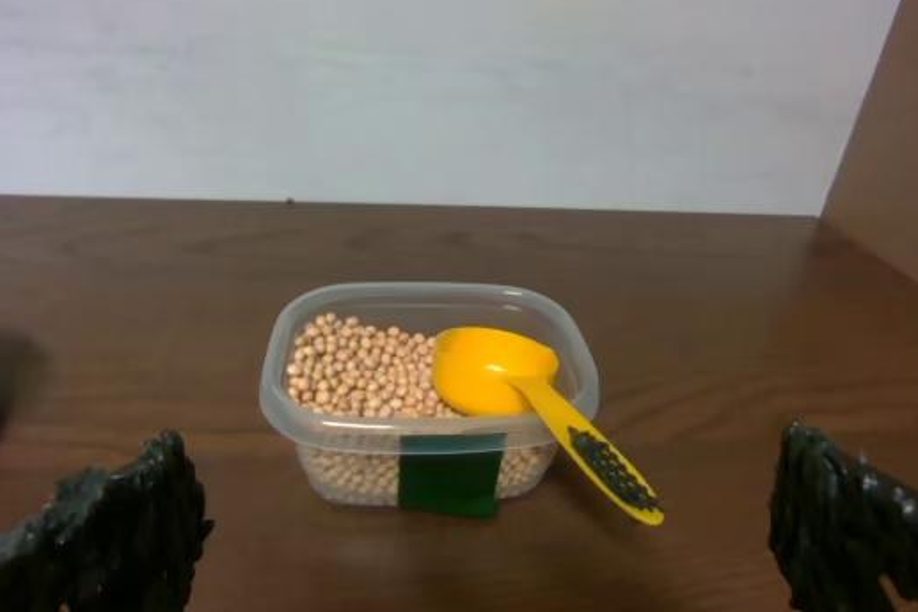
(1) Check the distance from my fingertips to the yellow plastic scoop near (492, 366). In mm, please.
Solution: 194 millimeters
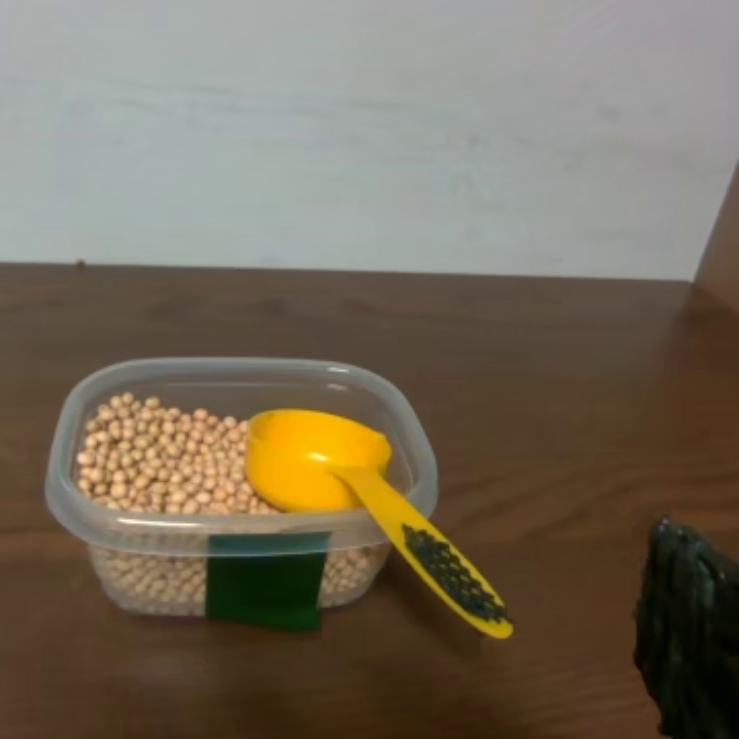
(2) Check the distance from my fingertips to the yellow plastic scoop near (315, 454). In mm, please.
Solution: 193 millimeters
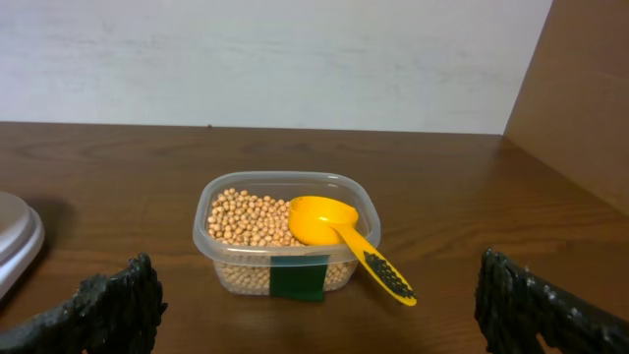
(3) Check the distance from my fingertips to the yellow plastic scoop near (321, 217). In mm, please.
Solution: 193 millimeters
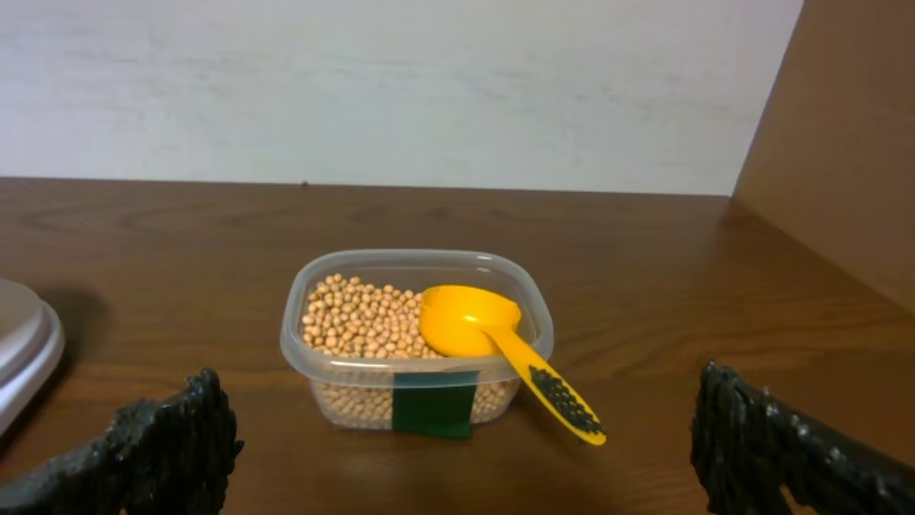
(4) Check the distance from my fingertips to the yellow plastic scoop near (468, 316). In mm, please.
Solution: 193 millimeters
